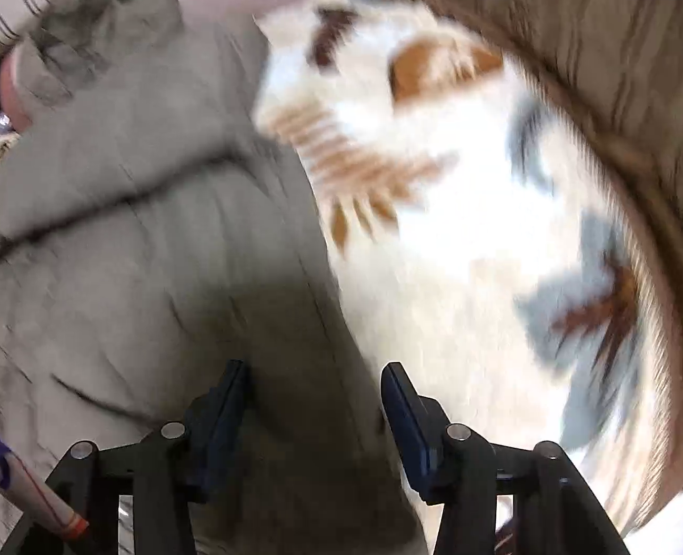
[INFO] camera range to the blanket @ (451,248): 15.7 cm.
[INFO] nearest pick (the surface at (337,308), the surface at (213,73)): The surface at (337,308).
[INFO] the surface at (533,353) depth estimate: 12.7 cm.
